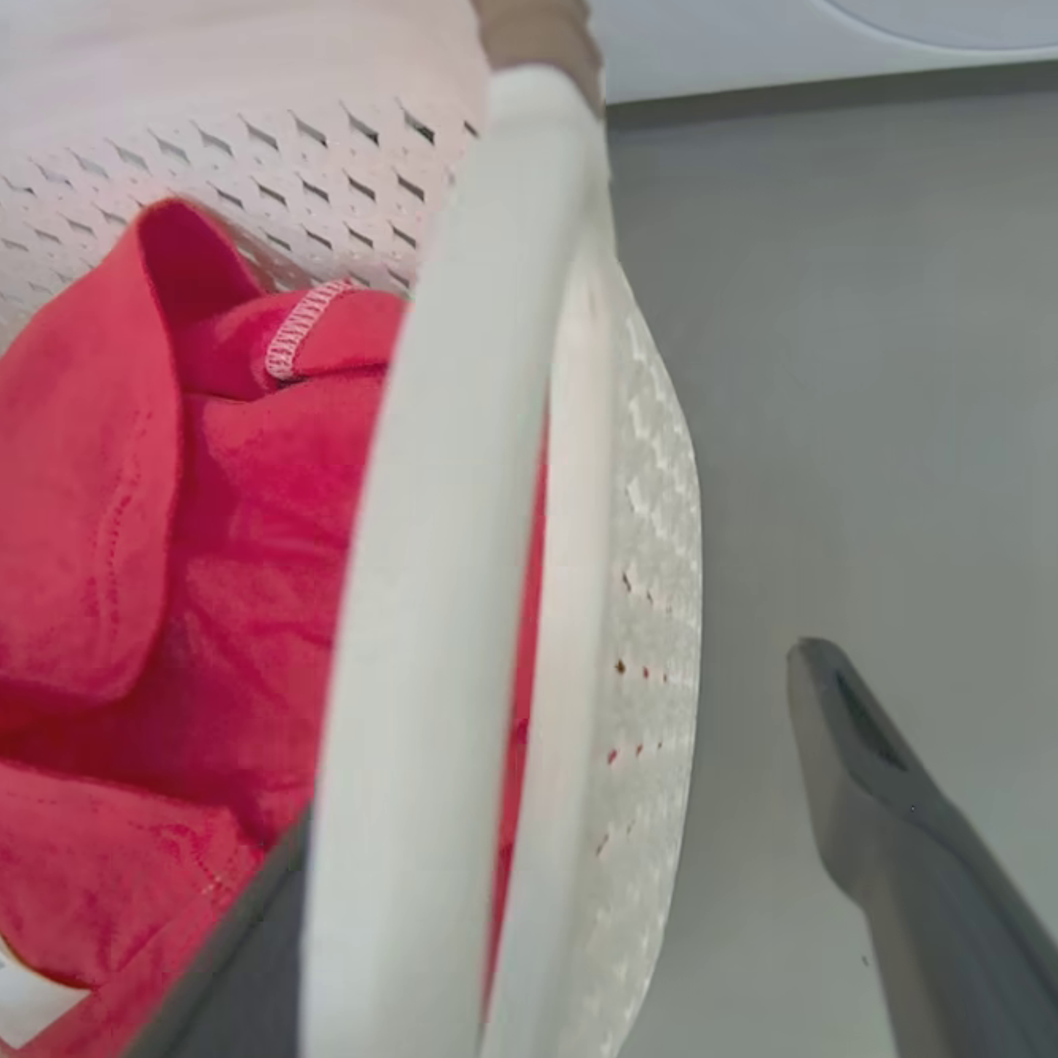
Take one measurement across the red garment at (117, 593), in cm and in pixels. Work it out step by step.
Actual span ≈ 16.2 cm
Edges: (33, 967), (202, 216)
Apparent span = sqrt((202 - 33)^2 + (967 - 216)^2) = 770 px
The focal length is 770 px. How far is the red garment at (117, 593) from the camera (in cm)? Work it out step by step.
Depth = focal length * actual span / apparent span = 770 * 16.2 / 770 = 16.2 cm
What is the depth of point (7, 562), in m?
0.165
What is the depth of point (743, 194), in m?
0.217
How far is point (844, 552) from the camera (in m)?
0.197
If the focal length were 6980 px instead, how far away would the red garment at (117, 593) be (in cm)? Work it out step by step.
Depth = focal length * actual span / apparent span = 6980 * 16.2 / 770 = 146.9 cm
